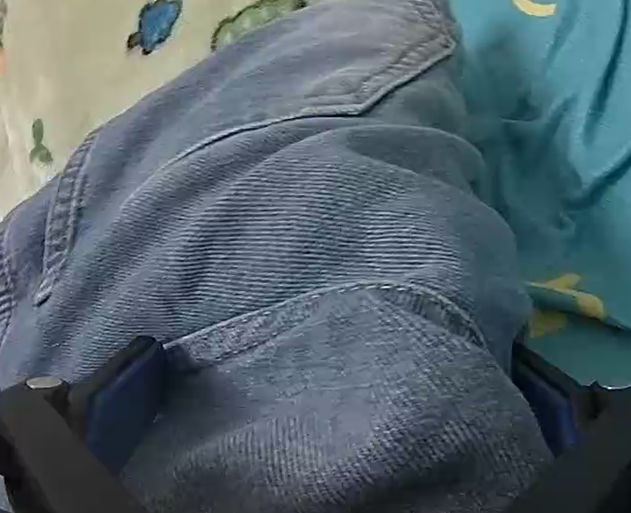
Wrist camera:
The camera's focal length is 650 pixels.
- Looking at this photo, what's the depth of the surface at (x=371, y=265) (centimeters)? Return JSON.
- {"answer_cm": 12.5}
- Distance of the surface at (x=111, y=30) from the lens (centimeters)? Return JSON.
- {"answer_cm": 47.6}
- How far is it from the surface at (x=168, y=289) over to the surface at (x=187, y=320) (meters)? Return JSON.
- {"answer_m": 0.009}
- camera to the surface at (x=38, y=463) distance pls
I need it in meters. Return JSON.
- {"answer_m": 0.074}
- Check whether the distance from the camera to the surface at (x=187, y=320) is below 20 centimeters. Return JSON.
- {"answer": true}
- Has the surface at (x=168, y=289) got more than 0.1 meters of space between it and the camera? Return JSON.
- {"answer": true}
